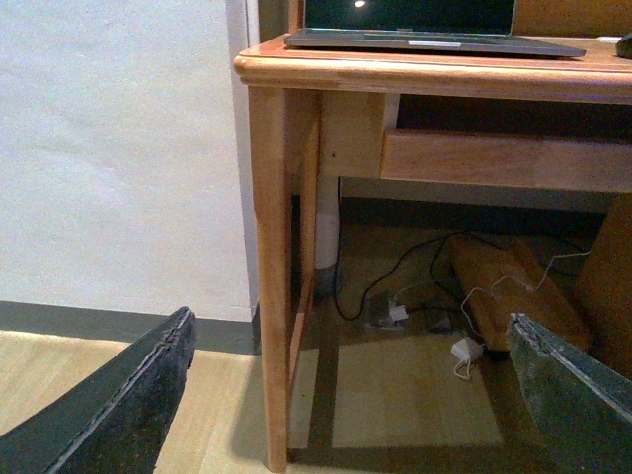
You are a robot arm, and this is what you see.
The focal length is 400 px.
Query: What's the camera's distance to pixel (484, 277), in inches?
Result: ~46.2 in.
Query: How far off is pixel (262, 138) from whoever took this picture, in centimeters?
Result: ~40.0 cm.
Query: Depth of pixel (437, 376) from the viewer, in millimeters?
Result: ~951 mm.
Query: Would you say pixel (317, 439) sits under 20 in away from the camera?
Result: No.
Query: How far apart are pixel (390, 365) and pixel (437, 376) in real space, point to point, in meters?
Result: ~0.115 m.
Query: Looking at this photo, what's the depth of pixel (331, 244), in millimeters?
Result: ~1085 mm.
